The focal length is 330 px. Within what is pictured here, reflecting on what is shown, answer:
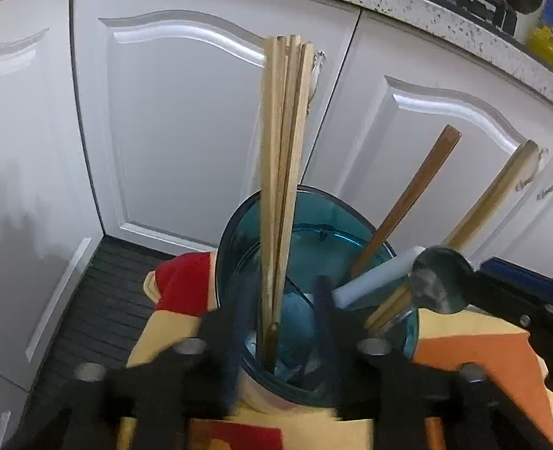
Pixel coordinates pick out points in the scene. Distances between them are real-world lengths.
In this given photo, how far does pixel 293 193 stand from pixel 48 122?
1.639 feet

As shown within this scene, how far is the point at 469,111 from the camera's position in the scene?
1.412 feet

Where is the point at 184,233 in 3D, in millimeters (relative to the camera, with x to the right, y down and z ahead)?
(-214, 20, 747)

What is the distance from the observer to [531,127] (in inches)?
16.52

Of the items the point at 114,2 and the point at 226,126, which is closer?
the point at 114,2

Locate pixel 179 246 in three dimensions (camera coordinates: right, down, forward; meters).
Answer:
(-0.234, 0.053, 0.775)

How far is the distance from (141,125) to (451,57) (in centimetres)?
52.1

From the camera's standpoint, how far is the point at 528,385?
0.898 feet

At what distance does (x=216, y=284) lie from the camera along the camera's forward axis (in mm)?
147

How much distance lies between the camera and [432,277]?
162mm

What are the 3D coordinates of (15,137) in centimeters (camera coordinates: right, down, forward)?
(-39.2, -12.5, 36.5)

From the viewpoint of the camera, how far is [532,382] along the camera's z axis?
277 millimetres

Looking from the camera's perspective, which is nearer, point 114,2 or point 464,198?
point 114,2

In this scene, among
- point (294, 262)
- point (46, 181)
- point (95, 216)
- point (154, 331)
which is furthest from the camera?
point (95, 216)

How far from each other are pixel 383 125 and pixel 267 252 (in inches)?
15.06

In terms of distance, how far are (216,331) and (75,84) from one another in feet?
1.958

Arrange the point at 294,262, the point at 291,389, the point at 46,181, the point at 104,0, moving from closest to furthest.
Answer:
the point at 291,389
the point at 294,262
the point at 104,0
the point at 46,181

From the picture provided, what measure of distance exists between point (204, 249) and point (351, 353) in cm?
71.3

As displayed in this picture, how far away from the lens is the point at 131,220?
2.452ft

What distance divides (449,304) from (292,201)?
10.3cm

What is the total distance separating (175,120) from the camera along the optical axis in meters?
0.523

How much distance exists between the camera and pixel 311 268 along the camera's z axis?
0.716 feet
